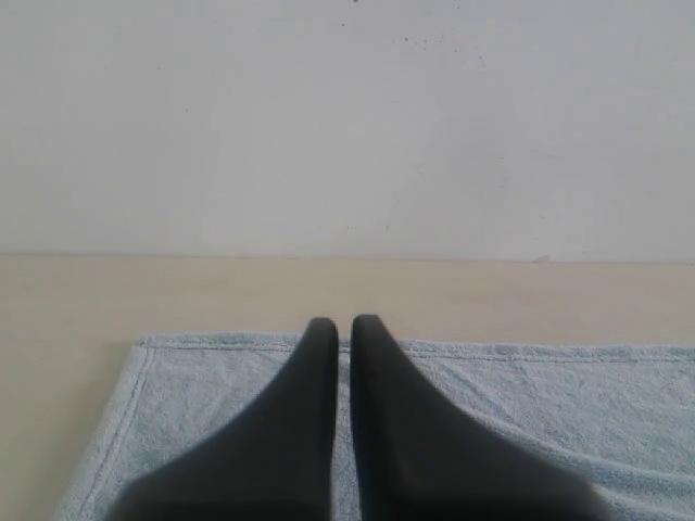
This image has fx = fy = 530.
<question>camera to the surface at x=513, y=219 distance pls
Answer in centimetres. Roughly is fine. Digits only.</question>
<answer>73</answer>
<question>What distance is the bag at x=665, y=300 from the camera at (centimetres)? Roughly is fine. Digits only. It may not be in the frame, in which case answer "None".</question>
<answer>None</answer>
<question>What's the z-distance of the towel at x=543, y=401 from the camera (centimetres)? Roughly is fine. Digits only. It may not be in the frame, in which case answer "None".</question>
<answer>46</answer>
